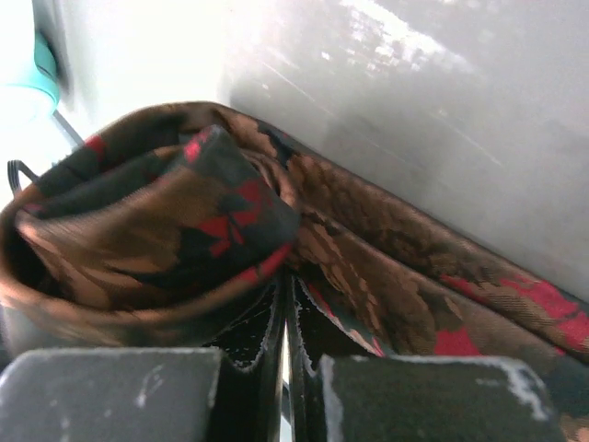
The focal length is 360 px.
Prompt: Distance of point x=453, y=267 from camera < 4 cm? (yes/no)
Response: no

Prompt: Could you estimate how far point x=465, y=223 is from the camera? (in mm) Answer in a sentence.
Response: The distance between the lens and point x=465, y=223 is 86 mm.

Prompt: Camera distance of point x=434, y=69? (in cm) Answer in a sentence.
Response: The depth of point x=434, y=69 is 7.6 cm.

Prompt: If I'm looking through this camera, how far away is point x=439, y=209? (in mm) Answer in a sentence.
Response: In this image, the depth of point x=439, y=209 is roughly 90 mm.

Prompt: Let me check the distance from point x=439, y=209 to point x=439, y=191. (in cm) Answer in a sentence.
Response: Measured in 3D, the distance from point x=439, y=209 to point x=439, y=191 is 0.5 cm.

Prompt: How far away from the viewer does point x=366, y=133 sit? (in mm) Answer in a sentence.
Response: Along the camera's viewing axis, point x=366, y=133 is 95 mm out.

